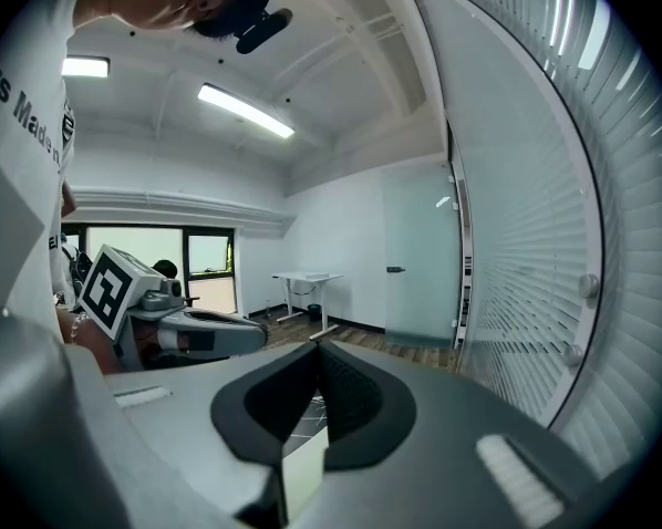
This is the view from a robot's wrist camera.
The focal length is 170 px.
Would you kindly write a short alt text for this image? Fisheye view from a gripper in a white-walled room, with a person standing at the left.
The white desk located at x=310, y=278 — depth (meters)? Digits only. 2.10
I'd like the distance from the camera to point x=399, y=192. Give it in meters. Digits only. 1.93
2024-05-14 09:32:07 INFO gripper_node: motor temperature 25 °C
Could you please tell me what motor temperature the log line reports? 25 °C
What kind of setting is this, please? An indoor, office-like room
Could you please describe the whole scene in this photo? This is a wide, fisheye-style view over a grey and black gripper in a bright room with white walls and strip lights on the ceiling. A person in a white printed shirt stands at the left, near a grey device carrying a black-and-white square marker. Further back are a white table, a frosted glass door and some windows, with blinds behind glass on the right.
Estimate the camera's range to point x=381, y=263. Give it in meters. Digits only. 2.24
